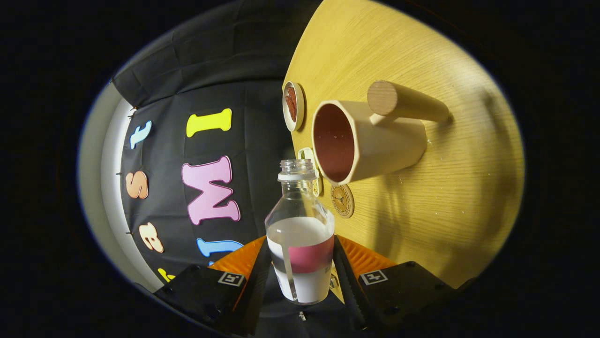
Q1. I need to know: is the point at (253, 100) nearer the camera than the bottle at (301, 239) is?
A1. no

Q2. How far is the point at (234, 210) from where the picture was taken? [mm] Just the number.
A2. 641

Q3. Distance of the point at (310, 228) from the lens? [mm] Just the number.
A3. 107

Q4. Range to the point at (307, 152)? [mm] Just the number.
A4. 471

Q5. Which is farther out, the point at (299, 101) or the point at (230, 175)?
A5. point at (230, 175)

Q6. How far off is the point at (352, 272) from whoever took this picture? [mm] Just the number.
A6. 77

